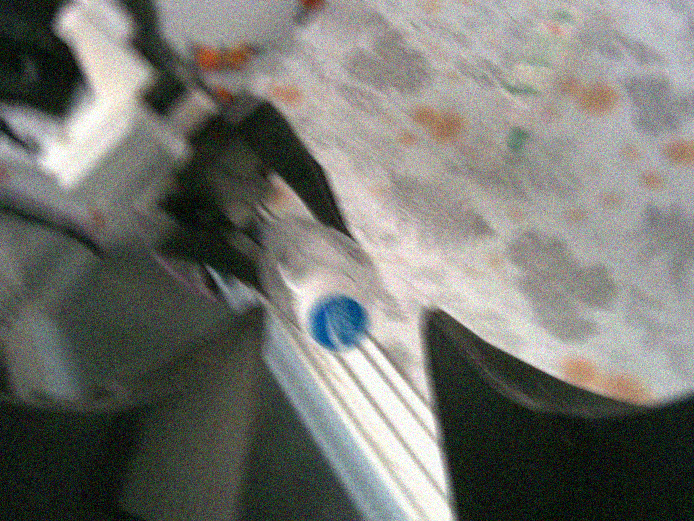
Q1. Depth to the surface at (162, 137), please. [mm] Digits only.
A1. 150

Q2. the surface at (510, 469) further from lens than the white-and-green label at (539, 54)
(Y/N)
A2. N

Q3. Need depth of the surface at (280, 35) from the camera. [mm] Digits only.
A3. 804

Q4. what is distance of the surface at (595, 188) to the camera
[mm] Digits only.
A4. 457

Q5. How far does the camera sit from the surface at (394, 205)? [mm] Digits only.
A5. 560

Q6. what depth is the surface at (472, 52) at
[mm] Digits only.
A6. 575

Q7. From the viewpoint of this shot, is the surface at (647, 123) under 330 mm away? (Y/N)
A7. N

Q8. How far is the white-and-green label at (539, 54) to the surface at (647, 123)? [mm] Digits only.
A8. 137

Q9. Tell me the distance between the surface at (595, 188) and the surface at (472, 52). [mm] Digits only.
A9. 256

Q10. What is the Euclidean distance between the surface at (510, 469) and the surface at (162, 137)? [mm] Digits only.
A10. 145

